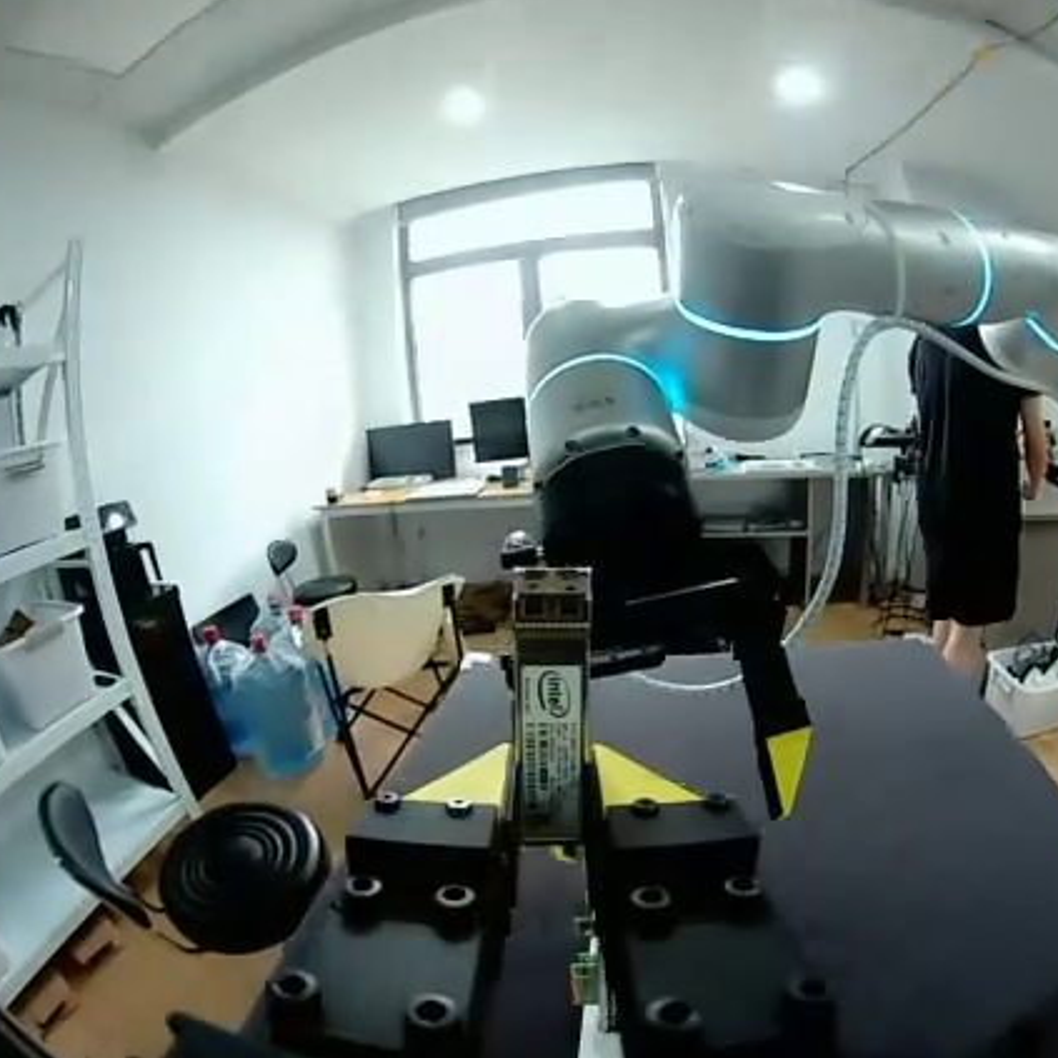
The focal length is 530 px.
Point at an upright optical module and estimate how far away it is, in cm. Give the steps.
Pixel: (554, 664)
Opposite edges: (513, 704), (585, 706)
Size in pixels = √((585 - 513)² + (706 - 704)²) = 72 px
Physical size ≈ 1.6 cm
Depth = focal length × physical size / size in pixels = 530 × 1.6 / 72 = 11.8 cm
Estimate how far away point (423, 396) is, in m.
3.355
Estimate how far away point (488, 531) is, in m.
3.169
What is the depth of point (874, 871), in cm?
30.2
